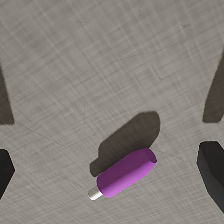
Input: Does pixel column 177, row 223 appear deeper in the image than pixel column 215, row 93?
Output: yes
Input: Please determine how far apart pixel column 45, row 111 and pixel column 177, row 223 are. In inches, please. Digits only.
Output: 4
Input: depth from camera for the plug located at column 124, row 173
In inches, please. Digits only.
Output: 4
Input: What's the length of the vector from pixel column 215, row 93 to pixel column 37, row 49 (inches)? Digits only.
Output: 3
Input: depth from camera for pixel column 121, row 79
In inches, please. Digits only.
Output: 4
Input: Looking at this photo, what's the depth of pixel column 37, row 49 (inches)? Digits only.
Output: 4
Input: Depth to pixel column 92, row 92, please. In inches, please. Digits only.
Output: 4
Input: How far back from the lens is pixel column 157, row 133 (inches)? Digits only.
Output: 4
